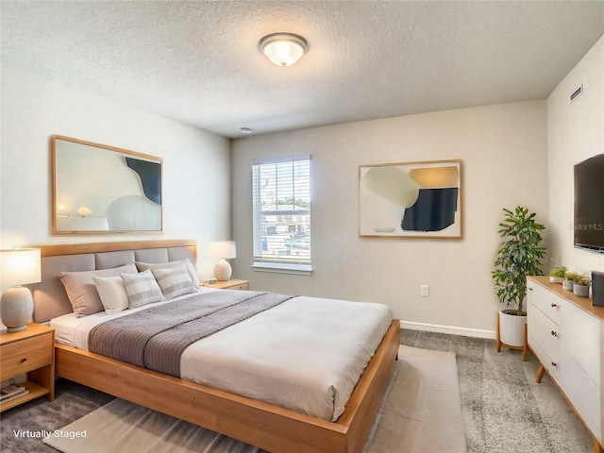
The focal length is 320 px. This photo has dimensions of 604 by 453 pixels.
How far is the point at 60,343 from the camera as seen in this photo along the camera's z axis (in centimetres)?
256

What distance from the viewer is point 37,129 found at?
273cm

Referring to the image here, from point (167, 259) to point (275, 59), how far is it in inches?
101

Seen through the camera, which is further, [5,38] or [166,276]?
[166,276]

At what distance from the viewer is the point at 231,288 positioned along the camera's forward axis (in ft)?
13.5

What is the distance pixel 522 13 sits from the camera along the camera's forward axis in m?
2.00

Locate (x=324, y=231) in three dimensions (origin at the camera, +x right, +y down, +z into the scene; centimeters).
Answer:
(31, 7, 442)

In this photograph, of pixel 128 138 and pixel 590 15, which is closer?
pixel 590 15

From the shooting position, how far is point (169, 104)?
350cm

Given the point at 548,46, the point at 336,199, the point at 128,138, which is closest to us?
the point at 548,46

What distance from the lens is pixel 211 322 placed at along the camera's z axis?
2439mm

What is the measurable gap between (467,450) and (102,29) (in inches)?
138

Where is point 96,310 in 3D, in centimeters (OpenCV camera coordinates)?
(-176, 72, 275)

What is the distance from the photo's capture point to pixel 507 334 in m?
3.17

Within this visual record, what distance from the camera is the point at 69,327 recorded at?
8.31ft

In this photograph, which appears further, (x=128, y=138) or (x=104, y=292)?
(x=128, y=138)

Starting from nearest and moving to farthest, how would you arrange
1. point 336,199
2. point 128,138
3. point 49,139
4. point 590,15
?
1. point 590,15
2. point 49,139
3. point 128,138
4. point 336,199

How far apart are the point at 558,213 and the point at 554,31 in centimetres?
170

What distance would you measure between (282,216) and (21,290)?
9.83 feet

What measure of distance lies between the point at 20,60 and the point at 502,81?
4104mm

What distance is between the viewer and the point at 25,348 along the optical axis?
228 cm

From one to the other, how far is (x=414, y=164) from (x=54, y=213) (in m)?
3.77

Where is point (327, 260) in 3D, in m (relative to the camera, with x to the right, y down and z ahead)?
(0.36, 0.47, 4.39)
